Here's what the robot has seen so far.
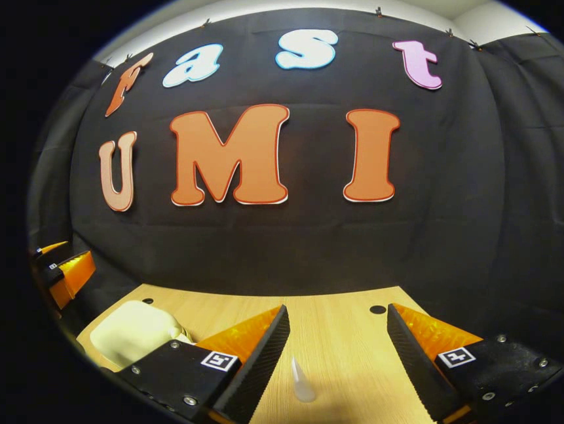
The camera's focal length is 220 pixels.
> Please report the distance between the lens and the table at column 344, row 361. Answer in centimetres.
34.4 cm
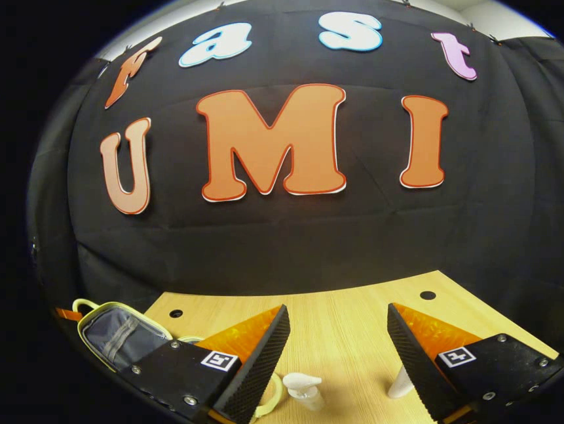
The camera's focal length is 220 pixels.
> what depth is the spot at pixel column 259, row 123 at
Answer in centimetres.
45.9 cm
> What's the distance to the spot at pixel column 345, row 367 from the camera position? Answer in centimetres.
31.7 cm
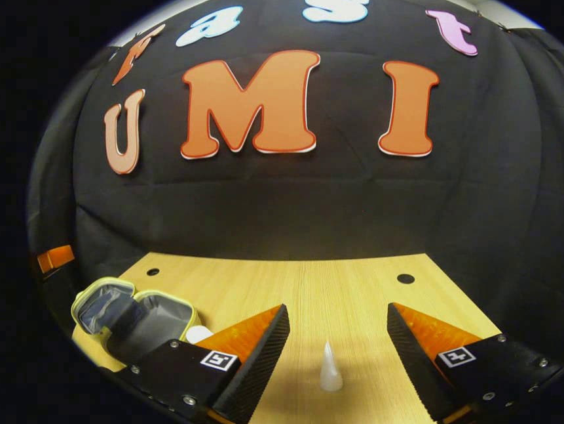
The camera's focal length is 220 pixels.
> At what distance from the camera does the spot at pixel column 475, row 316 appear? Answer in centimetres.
26.9 cm
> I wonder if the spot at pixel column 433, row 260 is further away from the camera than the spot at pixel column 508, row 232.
Yes
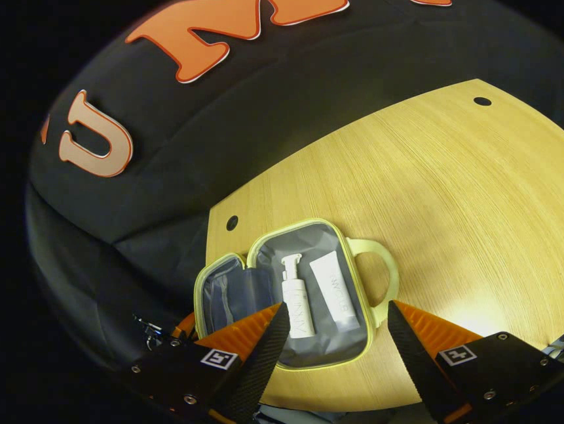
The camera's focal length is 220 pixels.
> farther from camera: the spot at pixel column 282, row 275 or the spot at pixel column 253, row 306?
The spot at pixel column 282, row 275
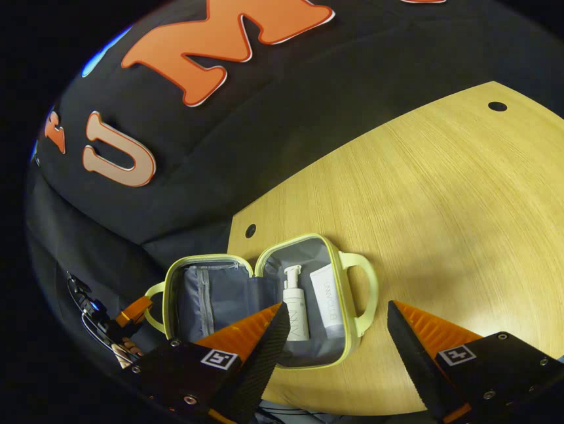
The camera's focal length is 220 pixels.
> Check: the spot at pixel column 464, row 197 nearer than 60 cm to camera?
Yes
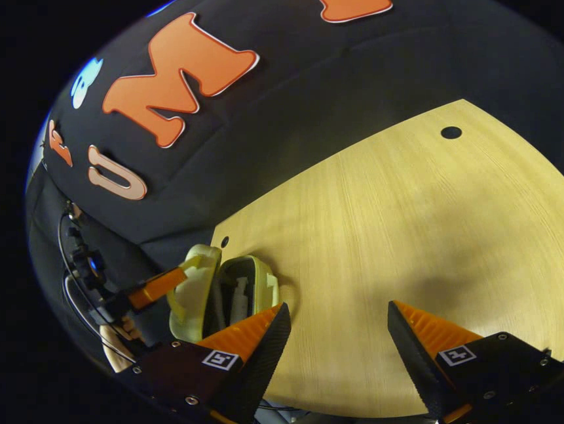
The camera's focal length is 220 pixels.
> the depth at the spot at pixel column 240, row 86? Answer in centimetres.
38.7 cm
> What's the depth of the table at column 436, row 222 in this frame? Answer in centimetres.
28.8 cm
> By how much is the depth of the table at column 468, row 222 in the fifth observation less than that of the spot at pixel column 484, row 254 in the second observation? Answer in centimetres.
24.7 cm
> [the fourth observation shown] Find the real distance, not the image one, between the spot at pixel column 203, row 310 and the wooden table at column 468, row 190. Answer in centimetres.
64.6 cm
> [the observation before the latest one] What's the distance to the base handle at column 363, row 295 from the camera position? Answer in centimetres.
32.0 cm
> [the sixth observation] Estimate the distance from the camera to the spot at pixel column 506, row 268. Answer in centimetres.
15.7 cm
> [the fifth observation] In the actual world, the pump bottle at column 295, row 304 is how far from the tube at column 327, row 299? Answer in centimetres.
7.0 cm
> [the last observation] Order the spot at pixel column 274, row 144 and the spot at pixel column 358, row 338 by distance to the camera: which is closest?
The spot at pixel column 358, row 338
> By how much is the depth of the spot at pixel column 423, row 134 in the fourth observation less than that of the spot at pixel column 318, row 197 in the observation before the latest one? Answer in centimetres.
16.2 cm
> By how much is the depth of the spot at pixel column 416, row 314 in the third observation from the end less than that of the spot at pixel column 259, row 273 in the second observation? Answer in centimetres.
51.4 cm
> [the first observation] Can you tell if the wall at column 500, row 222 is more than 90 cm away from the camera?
No
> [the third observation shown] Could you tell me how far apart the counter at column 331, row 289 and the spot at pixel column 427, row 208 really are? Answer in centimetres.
39.4 cm
